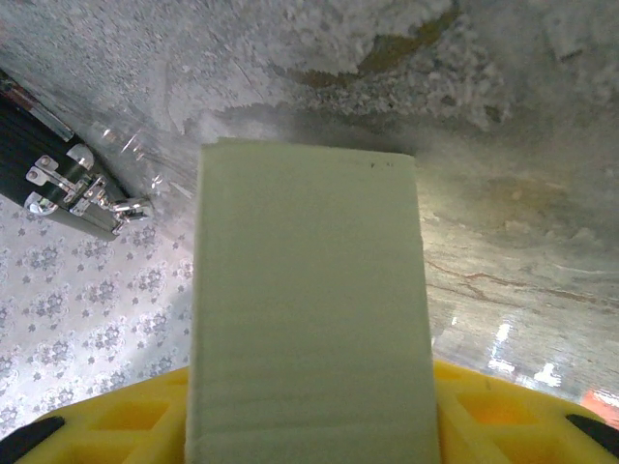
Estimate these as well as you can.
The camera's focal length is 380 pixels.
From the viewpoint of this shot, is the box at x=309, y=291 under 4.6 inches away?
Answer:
yep
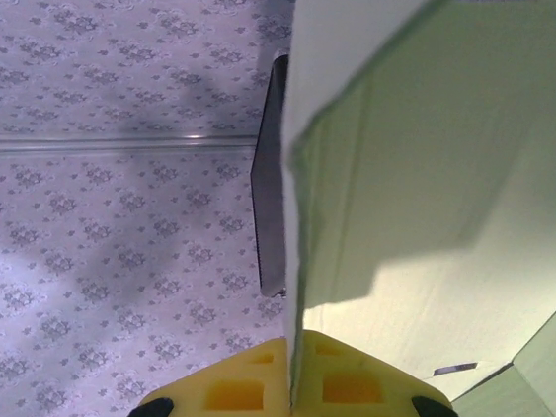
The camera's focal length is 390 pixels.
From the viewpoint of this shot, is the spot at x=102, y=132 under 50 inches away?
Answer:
yep
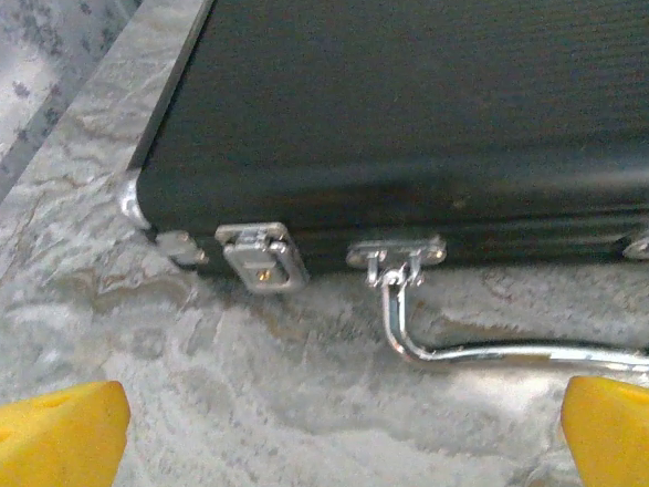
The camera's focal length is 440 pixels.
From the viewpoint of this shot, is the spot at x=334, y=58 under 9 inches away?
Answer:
yep
